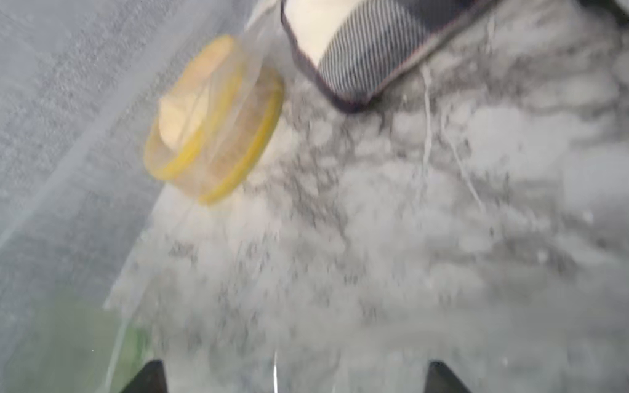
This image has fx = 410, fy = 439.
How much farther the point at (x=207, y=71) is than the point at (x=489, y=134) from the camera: 20.5 cm.
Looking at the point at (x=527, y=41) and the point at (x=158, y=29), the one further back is the point at (x=158, y=29).
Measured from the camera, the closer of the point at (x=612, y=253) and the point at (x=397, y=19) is the point at (x=612, y=253).
